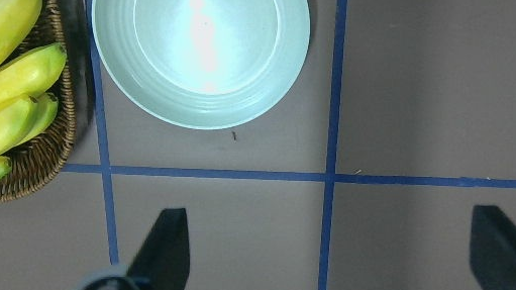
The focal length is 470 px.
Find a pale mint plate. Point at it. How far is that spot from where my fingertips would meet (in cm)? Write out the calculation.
Where the fingertips would meet: at (328, 216), depth ≈ 15.9 cm
Pale mint plate: at (200, 11), depth ≈ 44.2 cm
Forward = object depth - fingertip depth = 44.2 - 15.9 = 28.3 cm
Right of the fingertips ≈ -10.0 cm
Down from the fingertips ≈ -12.3 cm
Straight-line distance = √(forward² + right² + down²) = √(28.3² + (-10.0)² + (-12.3)²) = 32.4 cm
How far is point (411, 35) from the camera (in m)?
0.452
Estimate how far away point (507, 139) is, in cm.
48.5
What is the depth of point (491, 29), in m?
0.448
